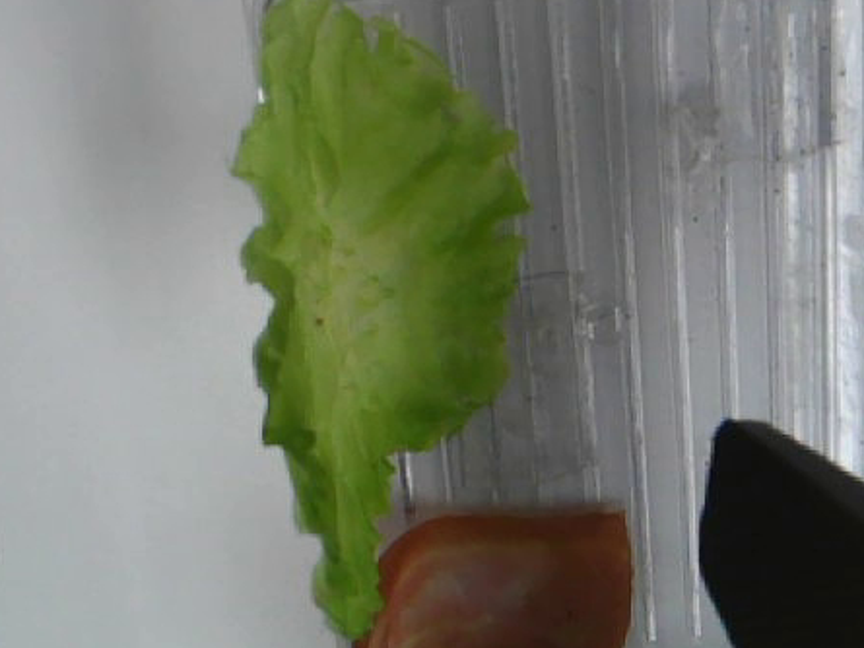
Is 20 centimetres more than the distance from the fingertips to the lettuce?
Answer:
yes
